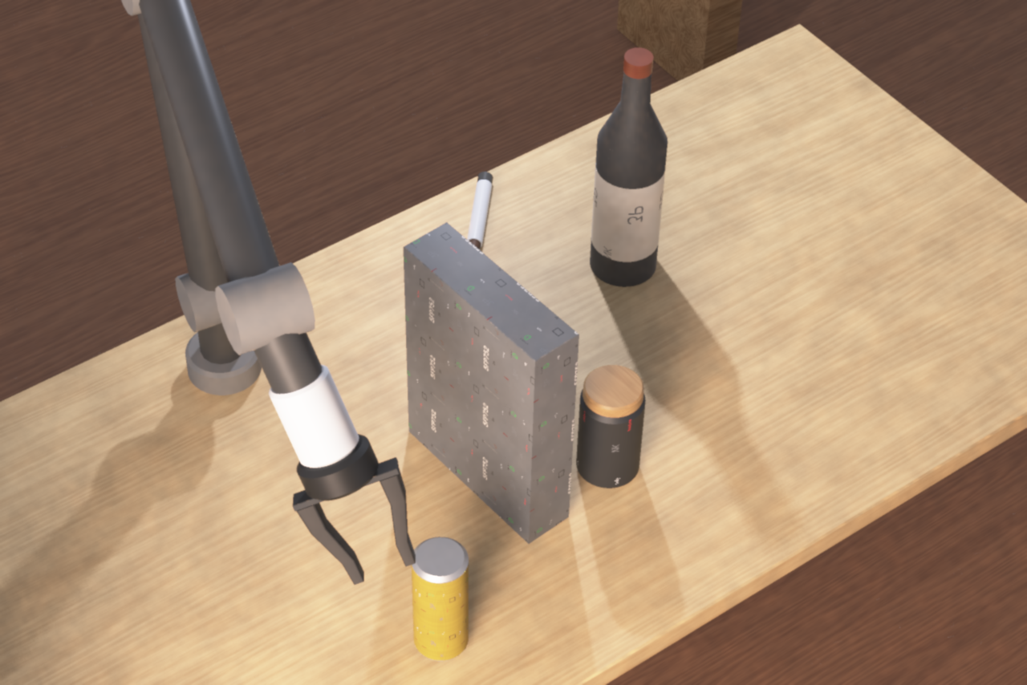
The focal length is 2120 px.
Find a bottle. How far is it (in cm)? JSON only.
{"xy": [629, 181], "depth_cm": 226.4}
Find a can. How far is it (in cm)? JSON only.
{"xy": [440, 598], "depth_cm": 195.6}
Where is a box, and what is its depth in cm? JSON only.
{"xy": [489, 380], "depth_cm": 202.3}
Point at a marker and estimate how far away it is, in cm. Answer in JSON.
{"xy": [480, 208], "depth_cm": 243.8}
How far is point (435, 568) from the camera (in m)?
1.944
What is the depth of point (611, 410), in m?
2.091
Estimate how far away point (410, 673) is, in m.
2.025
